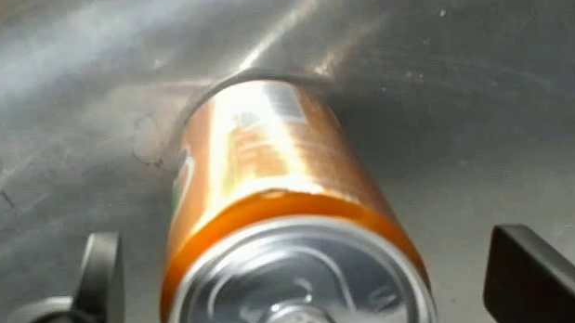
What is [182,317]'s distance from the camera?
14.0 cm

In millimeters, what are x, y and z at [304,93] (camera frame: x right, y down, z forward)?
(5, -22, 223)

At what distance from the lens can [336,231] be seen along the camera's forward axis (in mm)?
139

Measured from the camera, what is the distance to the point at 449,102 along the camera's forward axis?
0.235 meters

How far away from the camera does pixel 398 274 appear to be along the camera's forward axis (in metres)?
0.142

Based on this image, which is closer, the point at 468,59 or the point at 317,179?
the point at 317,179

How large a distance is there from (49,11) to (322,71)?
8.9 centimetres

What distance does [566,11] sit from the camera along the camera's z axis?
0.751ft

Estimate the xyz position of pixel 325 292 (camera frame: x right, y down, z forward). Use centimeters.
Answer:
(0.8, 2.7, 14.3)

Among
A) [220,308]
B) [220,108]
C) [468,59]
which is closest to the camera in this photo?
[220,308]

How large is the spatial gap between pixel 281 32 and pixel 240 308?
10.7cm

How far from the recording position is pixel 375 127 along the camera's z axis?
0.235 meters

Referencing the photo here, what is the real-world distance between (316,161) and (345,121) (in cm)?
7.4

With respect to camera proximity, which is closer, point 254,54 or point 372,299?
point 372,299

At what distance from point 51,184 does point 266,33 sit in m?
0.088

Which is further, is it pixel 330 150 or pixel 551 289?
pixel 330 150

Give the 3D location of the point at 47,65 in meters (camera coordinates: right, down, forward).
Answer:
(-0.077, -0.031, 0.213)

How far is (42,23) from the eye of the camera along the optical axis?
0.684 feet

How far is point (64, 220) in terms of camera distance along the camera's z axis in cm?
23.1

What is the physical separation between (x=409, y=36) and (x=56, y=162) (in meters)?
0.122

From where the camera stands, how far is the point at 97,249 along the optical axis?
14.0cm

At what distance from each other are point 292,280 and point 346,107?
0.332ft

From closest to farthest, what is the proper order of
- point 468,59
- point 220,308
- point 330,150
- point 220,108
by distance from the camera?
1. point 220,308
2. point 330,150
3. point 220,108
4. point 468,59
